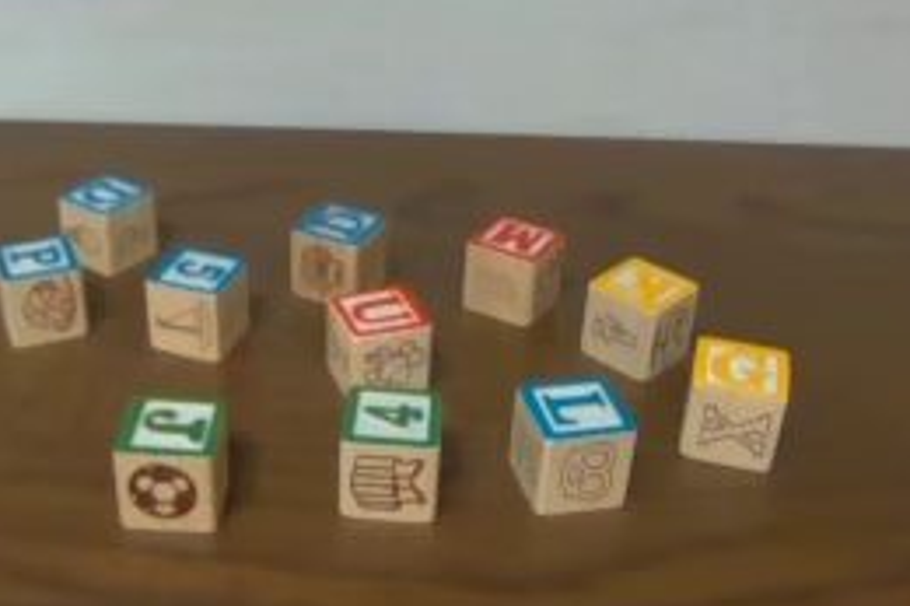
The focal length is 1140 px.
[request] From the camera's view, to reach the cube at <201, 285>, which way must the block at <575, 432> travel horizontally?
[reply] Left.
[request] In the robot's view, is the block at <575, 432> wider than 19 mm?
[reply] Yes.
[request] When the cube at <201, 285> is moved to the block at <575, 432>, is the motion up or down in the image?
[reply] Down.
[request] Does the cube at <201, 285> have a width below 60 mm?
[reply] Yes.
